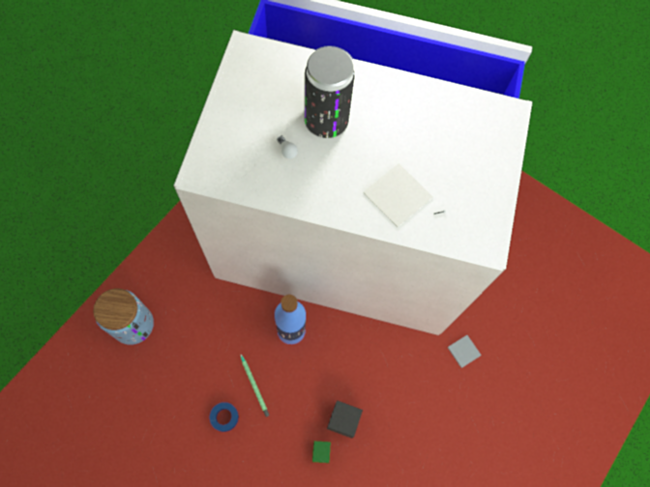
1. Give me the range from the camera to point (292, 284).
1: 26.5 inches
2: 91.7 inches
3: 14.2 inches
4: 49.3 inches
4
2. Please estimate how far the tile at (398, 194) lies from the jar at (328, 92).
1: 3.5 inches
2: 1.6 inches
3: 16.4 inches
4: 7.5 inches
4
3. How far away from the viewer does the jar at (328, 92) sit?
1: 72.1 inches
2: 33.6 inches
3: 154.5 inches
2
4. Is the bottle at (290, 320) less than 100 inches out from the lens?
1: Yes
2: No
1
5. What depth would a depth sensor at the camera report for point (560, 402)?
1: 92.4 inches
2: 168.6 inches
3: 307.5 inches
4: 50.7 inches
4
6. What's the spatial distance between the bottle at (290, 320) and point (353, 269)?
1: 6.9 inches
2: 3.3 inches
1
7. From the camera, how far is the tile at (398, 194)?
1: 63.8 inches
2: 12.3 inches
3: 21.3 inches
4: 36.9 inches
4
